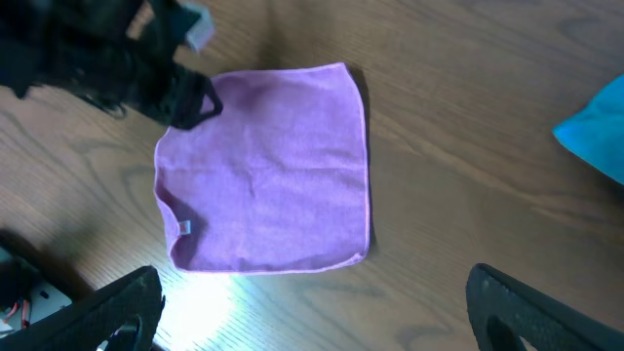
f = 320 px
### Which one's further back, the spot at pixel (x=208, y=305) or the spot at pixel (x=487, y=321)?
The spot at pixel (x=208, y=305) is farther.

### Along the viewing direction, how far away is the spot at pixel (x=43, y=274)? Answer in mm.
About 432 millimeters.

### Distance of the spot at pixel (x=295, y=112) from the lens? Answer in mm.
The camera is 453 millimeters from the spot at pixel (x=295, y=112).

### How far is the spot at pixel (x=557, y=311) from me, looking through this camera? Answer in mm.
Looks like 65 millimeters.

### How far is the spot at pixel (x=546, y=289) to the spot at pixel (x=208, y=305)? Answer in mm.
They're about 414 millimeters apart.

